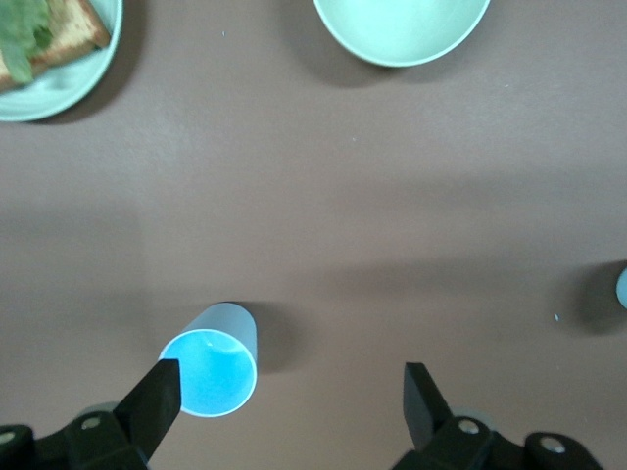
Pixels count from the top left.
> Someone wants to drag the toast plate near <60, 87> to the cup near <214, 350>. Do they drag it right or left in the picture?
right
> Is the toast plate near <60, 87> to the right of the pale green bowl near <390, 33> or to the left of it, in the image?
left
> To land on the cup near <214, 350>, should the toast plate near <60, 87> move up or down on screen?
down
